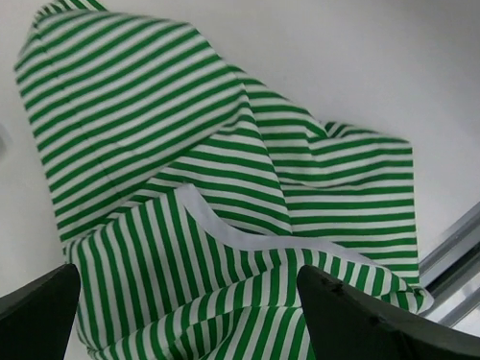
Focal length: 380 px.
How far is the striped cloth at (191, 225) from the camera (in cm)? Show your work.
Actual size ≈ 26.2 cm
Endpoints: (62, 240), (413, 200)
Size in pixels = √((413 − 62)² + (240 − 200)²) = 353 px
Distance = focal length × actual size / size in pixels = 380 × 26.2 / 353 = 28.2 cm
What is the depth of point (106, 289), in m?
0.248
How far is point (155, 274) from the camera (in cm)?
25.0
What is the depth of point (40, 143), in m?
0.273
